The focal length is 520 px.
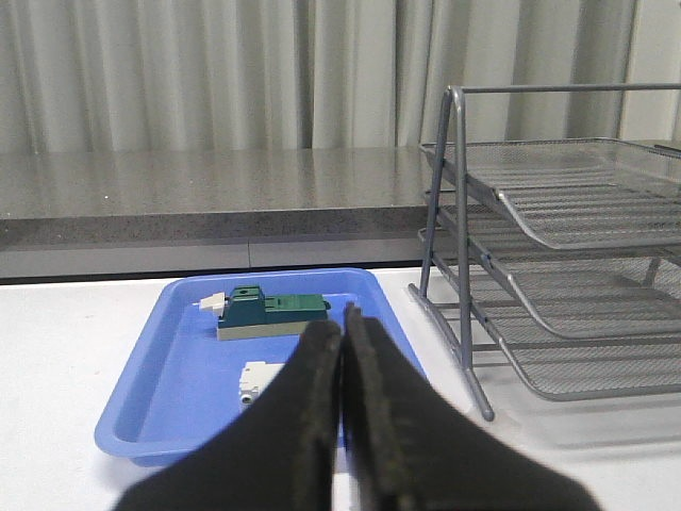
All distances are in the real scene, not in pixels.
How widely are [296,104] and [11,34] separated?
0.664 m

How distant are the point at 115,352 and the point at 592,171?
604 millimetres

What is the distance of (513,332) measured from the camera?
561 mm

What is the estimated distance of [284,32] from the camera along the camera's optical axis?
1195 millimetres

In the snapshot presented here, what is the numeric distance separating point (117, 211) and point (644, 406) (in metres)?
0.663

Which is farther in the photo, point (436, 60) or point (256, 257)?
point (436, 60)

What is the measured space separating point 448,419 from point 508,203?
1.150ft

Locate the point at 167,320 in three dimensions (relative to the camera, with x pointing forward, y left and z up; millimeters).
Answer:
(578, 192, -98)

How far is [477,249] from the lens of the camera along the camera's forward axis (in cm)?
46.0

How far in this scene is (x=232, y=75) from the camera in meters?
1.207

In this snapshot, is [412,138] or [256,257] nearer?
[256,257]

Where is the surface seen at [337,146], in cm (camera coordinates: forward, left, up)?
(130.4, 0.9, 21.4)

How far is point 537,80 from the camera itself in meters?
1.300

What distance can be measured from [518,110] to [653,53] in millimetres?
322

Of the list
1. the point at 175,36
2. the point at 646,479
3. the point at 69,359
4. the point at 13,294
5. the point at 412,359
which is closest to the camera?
the point at 646,479

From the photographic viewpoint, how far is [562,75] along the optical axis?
1.282m

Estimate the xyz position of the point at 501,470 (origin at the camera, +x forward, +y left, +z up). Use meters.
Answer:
(0.064, -0.019, -0.029)

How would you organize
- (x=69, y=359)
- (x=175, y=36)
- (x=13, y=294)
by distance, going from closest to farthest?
(x=69, y=359) < (x=13, y=294) < (x=175, y=36)

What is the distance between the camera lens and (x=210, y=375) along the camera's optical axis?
0.505 metres

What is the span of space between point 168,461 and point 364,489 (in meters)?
0.345

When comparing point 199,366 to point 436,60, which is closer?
point 199,366

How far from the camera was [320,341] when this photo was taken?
10.7 centimetres

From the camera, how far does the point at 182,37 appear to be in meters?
1.186
